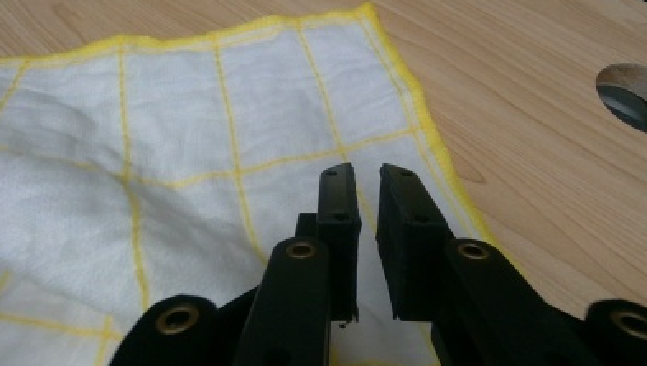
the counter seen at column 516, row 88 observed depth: 18.3 cm
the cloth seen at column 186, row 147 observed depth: 16.0 cm
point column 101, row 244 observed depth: 13.1 cm
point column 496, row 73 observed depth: 18.8 cm
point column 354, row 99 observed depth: 17.6 cm
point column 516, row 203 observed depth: 15.1 cm
